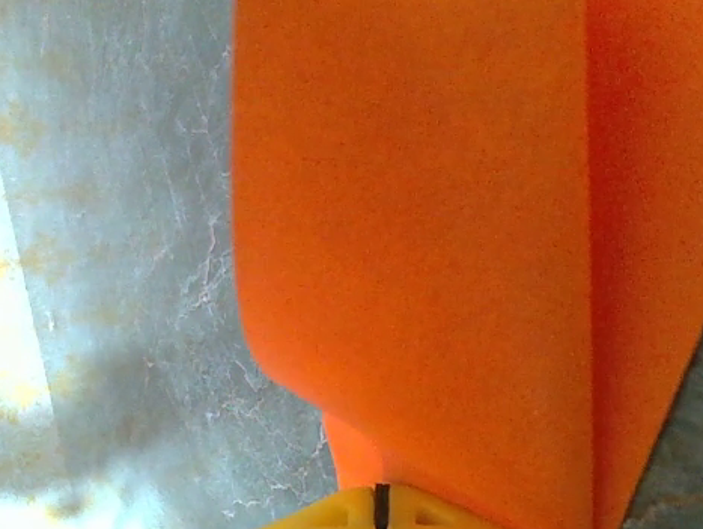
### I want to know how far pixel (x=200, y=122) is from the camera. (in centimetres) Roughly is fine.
About 14 centimetres.

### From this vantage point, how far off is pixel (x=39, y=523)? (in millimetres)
About 653 millimetres.

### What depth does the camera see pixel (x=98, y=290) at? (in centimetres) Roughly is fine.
About 28 centimetres.

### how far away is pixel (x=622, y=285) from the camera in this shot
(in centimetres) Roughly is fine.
About 6 centimetres.

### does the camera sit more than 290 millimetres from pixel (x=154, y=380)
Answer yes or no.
No.

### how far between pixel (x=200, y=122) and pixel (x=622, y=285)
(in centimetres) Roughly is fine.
About 11 centimetres.

